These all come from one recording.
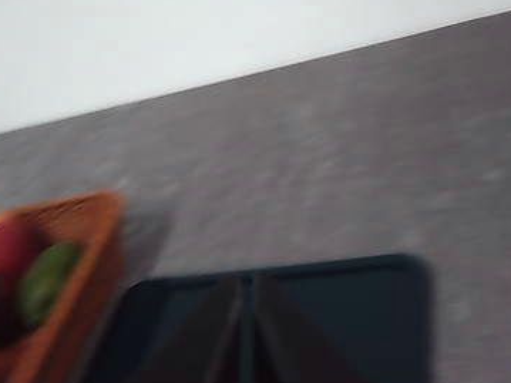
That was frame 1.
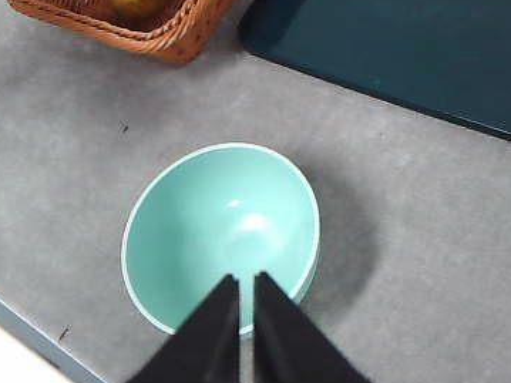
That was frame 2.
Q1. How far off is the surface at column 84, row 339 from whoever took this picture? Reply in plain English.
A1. About 0.428m from the camera.

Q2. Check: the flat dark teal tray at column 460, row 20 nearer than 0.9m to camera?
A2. yep

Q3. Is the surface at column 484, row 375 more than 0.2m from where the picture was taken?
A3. yep

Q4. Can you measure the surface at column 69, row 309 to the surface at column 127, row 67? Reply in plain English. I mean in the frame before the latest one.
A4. It comes to 0.447m.

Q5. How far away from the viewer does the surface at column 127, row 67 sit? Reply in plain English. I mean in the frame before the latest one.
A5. Looks like 0.869m.

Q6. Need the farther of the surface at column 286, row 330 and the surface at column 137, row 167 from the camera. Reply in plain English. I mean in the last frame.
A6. The surface at column 137, row 167, it's more distant.

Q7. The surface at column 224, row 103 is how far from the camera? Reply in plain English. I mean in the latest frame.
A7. Around 0.479m.

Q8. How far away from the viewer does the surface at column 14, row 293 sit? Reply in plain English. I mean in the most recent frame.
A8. The camera is 0.459m from the surface at column 14, row 293.

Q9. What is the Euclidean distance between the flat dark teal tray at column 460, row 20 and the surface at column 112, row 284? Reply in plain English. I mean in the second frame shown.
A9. About 0.301m apart.

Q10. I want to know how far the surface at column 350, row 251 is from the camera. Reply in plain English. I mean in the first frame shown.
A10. About 0.515m.

